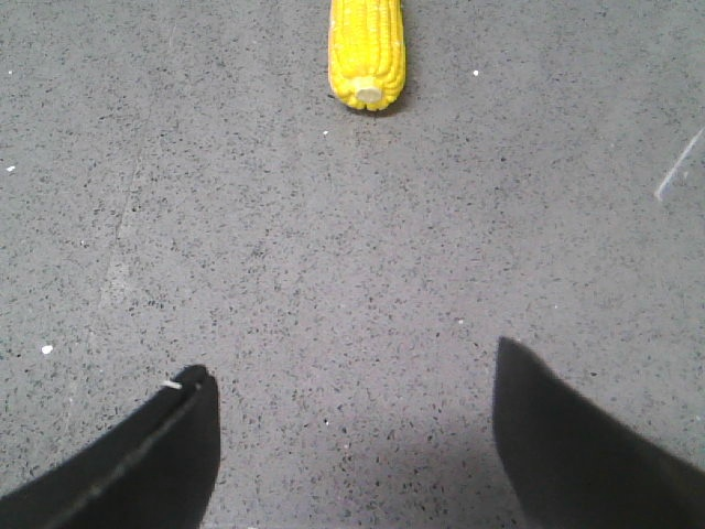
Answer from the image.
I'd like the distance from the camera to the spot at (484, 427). 0.268 m
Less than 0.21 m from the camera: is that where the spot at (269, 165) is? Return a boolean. false
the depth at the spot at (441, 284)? 0.307 m
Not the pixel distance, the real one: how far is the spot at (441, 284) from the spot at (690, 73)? 0.259 m
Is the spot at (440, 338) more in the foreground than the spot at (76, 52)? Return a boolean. true
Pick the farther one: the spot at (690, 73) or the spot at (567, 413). the spot at (690, 73)
